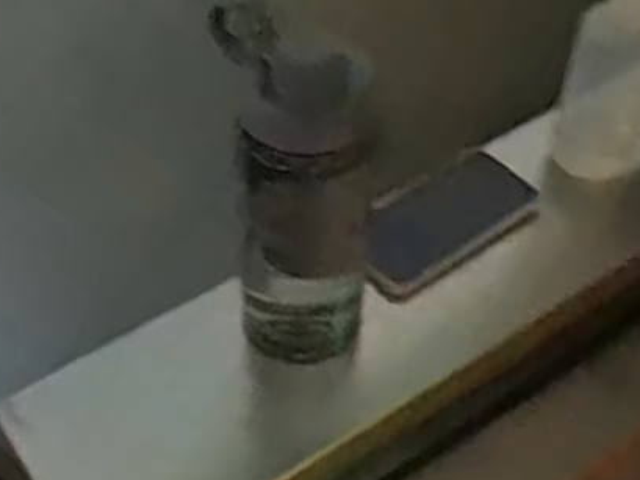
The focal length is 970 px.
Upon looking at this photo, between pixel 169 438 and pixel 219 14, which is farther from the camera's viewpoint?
pixel 169 438

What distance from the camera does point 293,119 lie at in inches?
21.94

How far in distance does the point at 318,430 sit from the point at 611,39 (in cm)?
36.9

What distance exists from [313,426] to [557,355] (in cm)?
21.8

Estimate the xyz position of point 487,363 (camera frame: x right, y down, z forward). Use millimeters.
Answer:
(127, 94, 732)

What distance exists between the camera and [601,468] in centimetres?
74.8

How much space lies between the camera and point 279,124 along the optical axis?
22.03 inches

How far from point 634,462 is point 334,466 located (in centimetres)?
25.1

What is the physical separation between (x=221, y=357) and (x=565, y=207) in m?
0.36

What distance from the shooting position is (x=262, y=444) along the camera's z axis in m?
0.70

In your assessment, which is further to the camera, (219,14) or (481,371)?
(481,371)

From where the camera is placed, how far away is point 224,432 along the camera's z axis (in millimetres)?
700

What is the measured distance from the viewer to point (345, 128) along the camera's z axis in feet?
1.85

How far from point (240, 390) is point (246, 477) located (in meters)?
0.06

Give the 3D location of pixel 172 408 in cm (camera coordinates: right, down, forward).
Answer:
(-10.7, 12.4, 70.3)

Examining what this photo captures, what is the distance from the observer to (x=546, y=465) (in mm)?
742

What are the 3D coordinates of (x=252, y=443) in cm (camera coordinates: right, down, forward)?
(-4.9, 14.9, 70.1)

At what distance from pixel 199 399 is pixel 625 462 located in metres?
0.34

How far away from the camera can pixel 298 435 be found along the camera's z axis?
2.322 feet

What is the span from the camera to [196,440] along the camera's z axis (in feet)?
2.29
